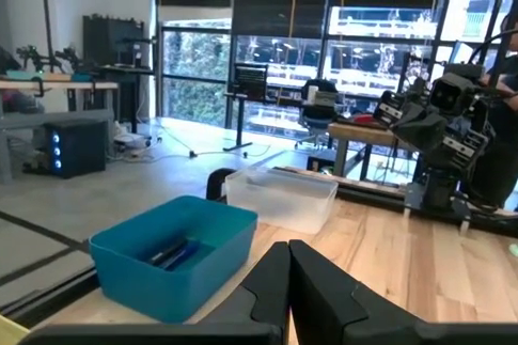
The real width of the blue bin at (167,294) is roughly 189 mm.
The camera's distance to the blue bin at (167,294) comes out to 320 mm.
